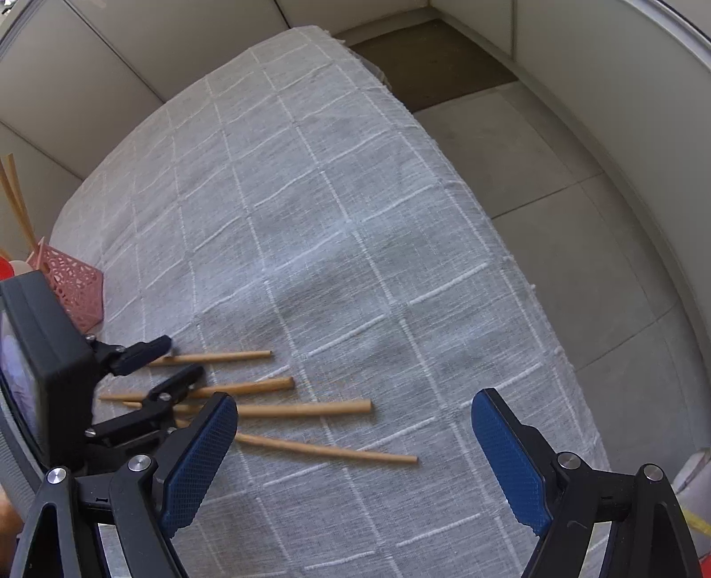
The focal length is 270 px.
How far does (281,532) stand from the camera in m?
0.16

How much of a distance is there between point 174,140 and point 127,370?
0.27 metres

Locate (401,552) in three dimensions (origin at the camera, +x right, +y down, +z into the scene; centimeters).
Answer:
(2.8, 15.4, 14.0)

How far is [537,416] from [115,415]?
1.127 feet

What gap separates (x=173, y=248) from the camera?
0.25m

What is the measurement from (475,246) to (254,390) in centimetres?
16.4

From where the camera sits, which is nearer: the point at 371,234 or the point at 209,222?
the point at 371,234

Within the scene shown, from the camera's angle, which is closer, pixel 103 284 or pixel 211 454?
pixel 211 454

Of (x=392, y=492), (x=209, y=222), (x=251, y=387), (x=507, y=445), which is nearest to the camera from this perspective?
(x=507, y=445)

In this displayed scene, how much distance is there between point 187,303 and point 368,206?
158mm

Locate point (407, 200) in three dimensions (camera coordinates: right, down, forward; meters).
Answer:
(0.034, -0.061, 0.195)

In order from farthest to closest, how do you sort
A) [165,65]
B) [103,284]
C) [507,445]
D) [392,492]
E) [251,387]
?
[165,65]
[103,284]
[251,387]
[392,492]
[507,445]

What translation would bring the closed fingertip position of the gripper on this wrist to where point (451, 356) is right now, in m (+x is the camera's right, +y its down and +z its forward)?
(0.052, -0.003, 0.035)

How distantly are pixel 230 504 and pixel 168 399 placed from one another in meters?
0.09

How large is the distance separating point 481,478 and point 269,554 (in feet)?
0.50

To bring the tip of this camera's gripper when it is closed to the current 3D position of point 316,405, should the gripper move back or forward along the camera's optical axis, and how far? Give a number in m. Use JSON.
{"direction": "forward", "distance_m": 0.047}

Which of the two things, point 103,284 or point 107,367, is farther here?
point 103,284

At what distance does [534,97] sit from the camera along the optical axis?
1.671ft

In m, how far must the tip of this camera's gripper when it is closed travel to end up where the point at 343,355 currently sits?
0.05

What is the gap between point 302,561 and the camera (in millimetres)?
151

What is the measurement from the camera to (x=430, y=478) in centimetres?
14.9

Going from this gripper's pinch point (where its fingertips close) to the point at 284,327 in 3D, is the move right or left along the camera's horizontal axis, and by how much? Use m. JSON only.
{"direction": "left", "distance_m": 0.045}

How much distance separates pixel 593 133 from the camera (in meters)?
0.37

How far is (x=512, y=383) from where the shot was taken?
15.2 cm

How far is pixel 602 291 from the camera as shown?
40.5 centimetres

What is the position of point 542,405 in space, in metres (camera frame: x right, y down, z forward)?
(0.104, 0.061, 0.144)

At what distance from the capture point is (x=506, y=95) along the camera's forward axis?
529 millimetres
